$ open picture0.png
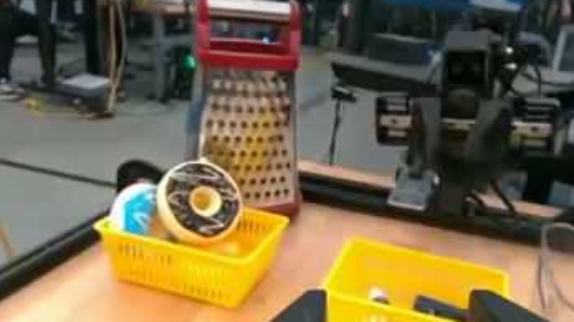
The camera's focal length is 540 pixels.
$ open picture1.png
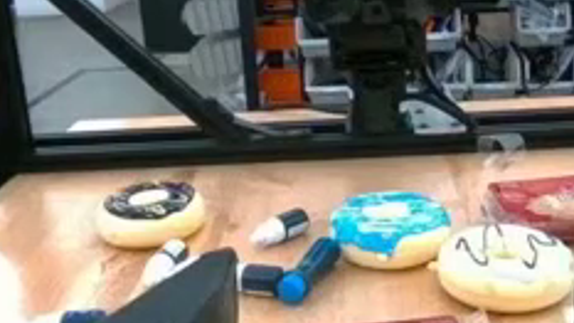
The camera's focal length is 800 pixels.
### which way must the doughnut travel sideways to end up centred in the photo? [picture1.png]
left

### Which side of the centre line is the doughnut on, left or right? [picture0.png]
left

